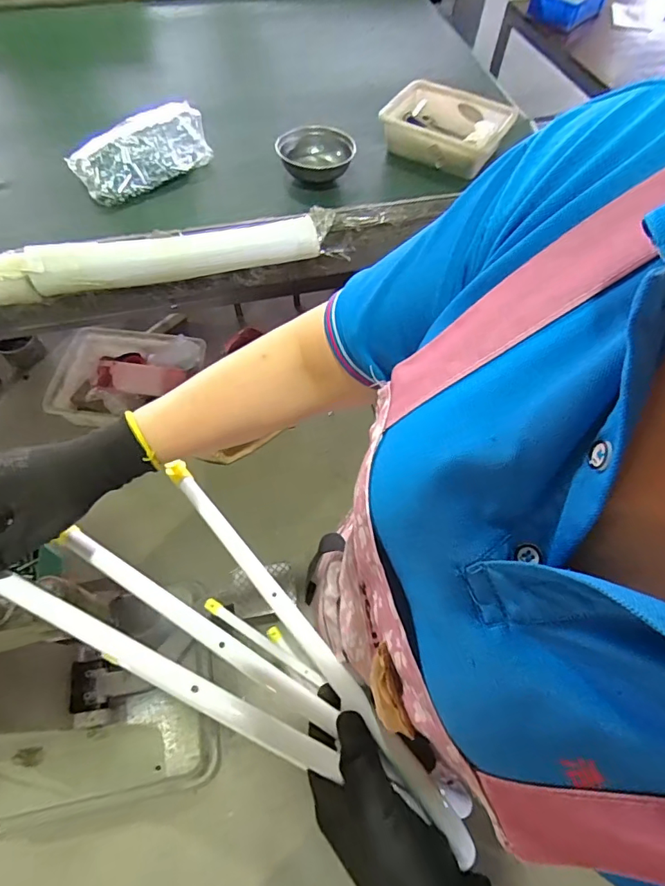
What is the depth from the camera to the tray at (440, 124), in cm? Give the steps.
Edge pixels: (382, 107), (499, 146)
Real span across the view ≈ 26.7 cm
Apparent span = √((499 − 382)² + (146 − 107)²) = 123 px
Focal length ≈ 470 px
Depth = focal length × real span ÷ apparent span = 470 × 26.7 ÷ 123 = 102.0 cm
